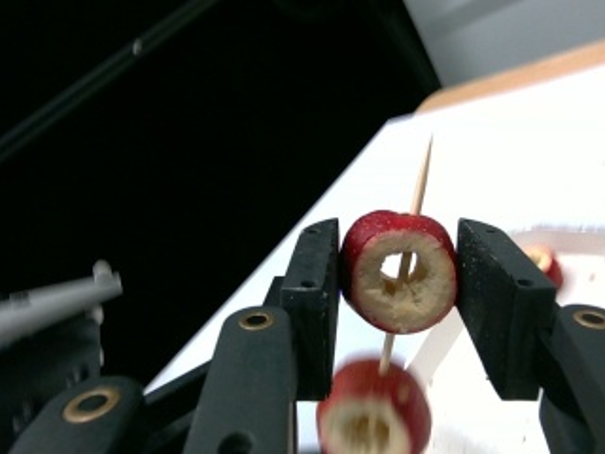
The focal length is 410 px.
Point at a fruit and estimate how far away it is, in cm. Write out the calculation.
Position in the image: (403, 305)
Opposite edges: (398, 214), (398, 331)
Apparent span = 331 - 214 = 117 px
Physical span ≈ 2.3 cm
Depth = focal length × physical span / apparent span = 410 × 2.3 / 117 = 8.1 cm
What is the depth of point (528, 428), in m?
0.18
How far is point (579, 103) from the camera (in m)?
0.34
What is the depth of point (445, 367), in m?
0.23
